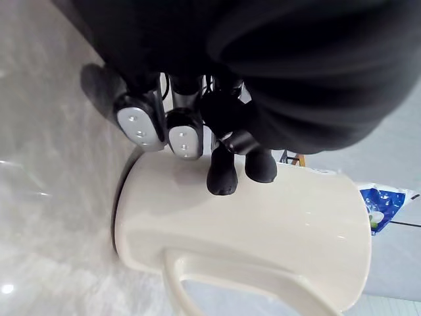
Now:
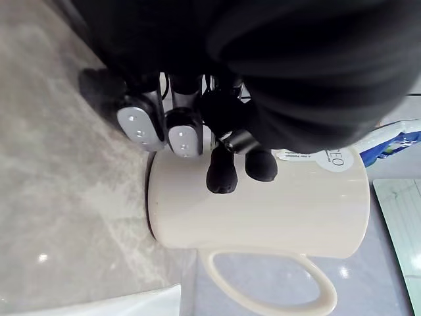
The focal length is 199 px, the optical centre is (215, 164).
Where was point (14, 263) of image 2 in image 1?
out of view
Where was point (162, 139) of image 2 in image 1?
on the gripper
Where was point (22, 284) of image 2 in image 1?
out of view
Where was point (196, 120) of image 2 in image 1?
on the gripper
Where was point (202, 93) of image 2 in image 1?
on the gripper
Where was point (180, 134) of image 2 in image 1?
on the gripper
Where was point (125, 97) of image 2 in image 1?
on the gripper
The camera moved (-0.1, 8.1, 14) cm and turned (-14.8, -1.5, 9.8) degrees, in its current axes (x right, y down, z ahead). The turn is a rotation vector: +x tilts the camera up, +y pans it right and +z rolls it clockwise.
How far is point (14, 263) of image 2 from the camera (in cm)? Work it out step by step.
In image 1: out of view, so can't triangulate
Depth: about 4.0 cm
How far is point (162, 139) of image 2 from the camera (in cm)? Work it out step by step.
In image 1: it moves with the camera, so can't triangulate
Depth: about 9.7 cm
